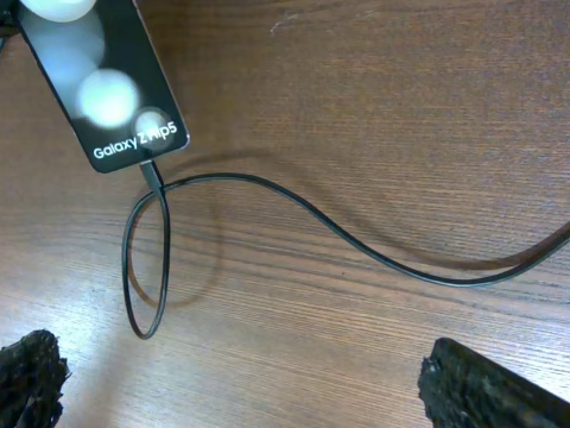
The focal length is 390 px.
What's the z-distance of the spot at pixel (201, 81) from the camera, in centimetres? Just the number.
26.8
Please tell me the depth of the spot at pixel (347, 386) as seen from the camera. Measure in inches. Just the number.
10.7
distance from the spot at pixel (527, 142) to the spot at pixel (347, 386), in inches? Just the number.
7.4
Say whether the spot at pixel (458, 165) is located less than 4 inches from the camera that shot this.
no
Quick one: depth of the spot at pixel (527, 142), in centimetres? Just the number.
21.8
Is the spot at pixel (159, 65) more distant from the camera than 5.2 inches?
yes
